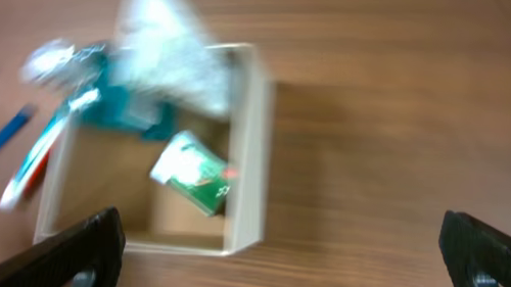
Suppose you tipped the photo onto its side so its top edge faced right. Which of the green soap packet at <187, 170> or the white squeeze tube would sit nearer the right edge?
The white squeeze tube
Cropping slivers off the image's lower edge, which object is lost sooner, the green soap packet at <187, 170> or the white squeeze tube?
The green soap packet
